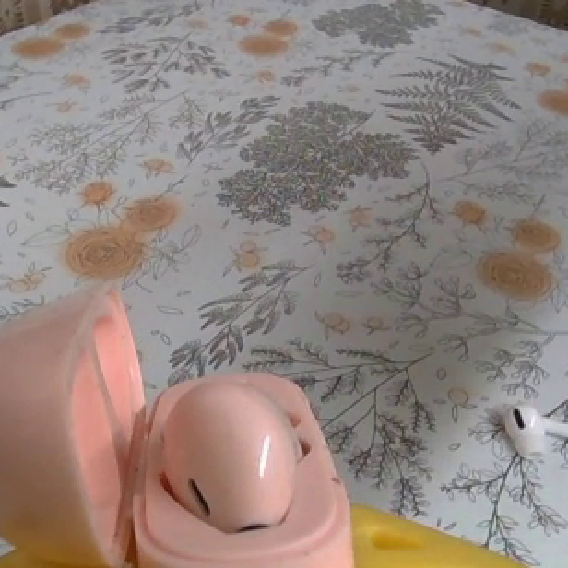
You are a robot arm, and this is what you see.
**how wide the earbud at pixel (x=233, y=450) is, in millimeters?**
12 mm

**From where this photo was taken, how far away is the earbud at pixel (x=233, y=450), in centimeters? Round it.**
6 cm

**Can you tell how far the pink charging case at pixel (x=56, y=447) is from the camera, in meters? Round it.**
0.06 m

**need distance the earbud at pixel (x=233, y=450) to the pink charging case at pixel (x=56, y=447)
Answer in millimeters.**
15 mm

